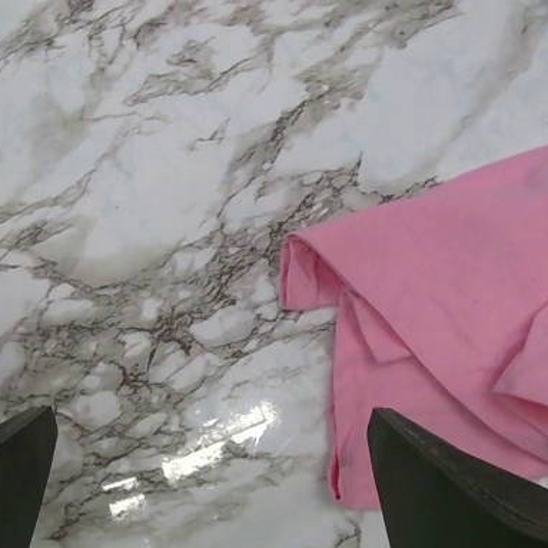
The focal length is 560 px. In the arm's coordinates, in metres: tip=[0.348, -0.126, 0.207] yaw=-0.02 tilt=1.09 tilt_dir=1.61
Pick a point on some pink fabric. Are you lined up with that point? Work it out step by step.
Pink fabric: at (511, 299)
Where the gripper would land if lowered vertically: (258, 448)
Offset right in the image ≈ 0.145 m
Offset up in the image ≈ 0.081 m
Image right, in the arm's axes = (cos(yaw), sin(yaw)) = (cos(-0.02), sin(-0.02)) = (1.000, -0.020)
Image up, in the arm's axes = (-sin(yaw), cos(yaw)) = (0.020, 1.000)
Move = offset right * image right + offset up * image up = 0.145 * (1.000, -0.020) + 0.081 * (0.020, 1.000) = (0.147, 0.078) m
Goal = tip + move = (0.348, -0.126) + (0.147, 0.078) = (0.495, -0.048) m
Distance to move = sqrt(0.147^2 + 0.078^2) = 0.166 m
Lined up (within 0.02 m)? 0.166 >= 0.02, so no
